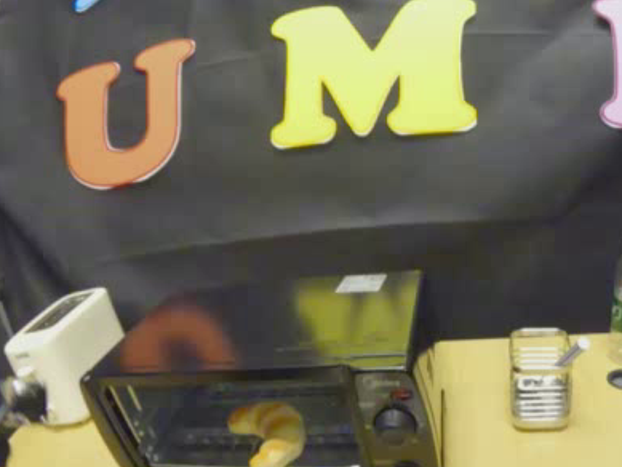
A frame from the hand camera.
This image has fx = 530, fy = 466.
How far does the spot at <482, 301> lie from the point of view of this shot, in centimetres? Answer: approx. 87.3 cm
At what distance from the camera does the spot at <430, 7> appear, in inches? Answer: approx. 33.0 in
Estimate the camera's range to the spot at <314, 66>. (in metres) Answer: approx. 0.901 m
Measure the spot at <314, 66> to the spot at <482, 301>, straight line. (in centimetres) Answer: approx. 58.4 cm
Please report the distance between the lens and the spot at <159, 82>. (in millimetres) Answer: approx. 950 mm
